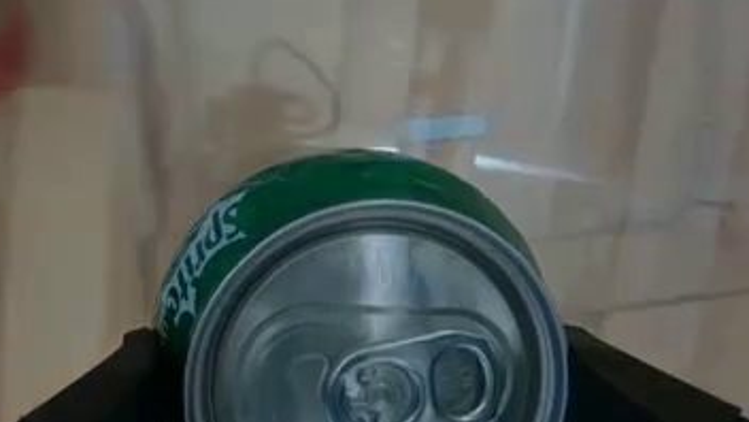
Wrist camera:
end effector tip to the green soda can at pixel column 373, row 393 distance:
1.5 cm.
